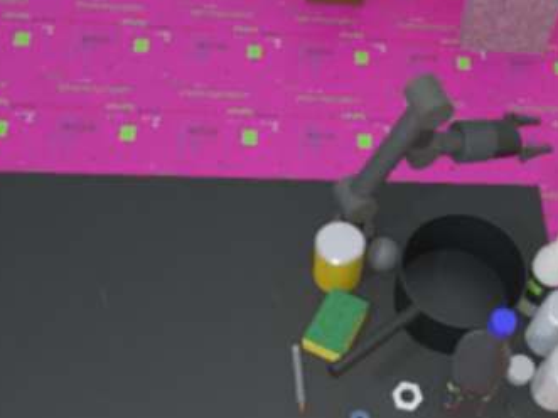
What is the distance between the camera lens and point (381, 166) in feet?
3.679

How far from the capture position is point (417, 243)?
1221mm

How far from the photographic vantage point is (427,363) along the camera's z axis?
1.173 metres

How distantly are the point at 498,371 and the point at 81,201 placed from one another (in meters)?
0.743

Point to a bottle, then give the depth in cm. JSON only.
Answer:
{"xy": [476, 369], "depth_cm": 95.5}

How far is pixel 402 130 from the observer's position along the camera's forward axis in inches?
42.33

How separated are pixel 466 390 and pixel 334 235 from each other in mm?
315

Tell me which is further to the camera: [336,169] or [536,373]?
[336,169]

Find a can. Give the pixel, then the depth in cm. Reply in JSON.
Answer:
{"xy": [339, 257], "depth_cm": 115.3}

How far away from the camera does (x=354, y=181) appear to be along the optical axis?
3.835ft

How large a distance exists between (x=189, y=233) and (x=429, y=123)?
18.21 inches

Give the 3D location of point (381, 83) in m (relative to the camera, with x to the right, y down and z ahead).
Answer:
(0.317, -0.391, 2.381)

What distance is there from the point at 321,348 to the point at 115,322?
1.023ft

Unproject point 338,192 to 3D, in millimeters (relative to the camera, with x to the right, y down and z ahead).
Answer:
(91, -25, 1194)

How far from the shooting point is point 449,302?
4.014 feet

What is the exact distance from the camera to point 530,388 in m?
1.144

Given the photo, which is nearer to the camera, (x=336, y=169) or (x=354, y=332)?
(x=354, y=332)

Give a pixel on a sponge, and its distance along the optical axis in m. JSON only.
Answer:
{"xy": [336, 324], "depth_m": 1.171}

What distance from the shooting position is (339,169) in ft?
7.249
